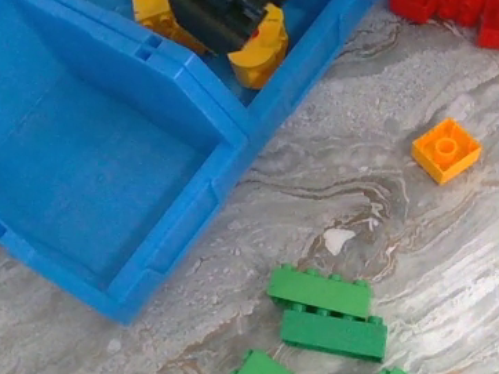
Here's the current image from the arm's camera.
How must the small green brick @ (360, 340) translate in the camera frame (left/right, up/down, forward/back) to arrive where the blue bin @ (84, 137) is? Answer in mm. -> 201 mm to the left, 144 mm up, 148 mm forward.
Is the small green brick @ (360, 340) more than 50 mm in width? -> Nope.
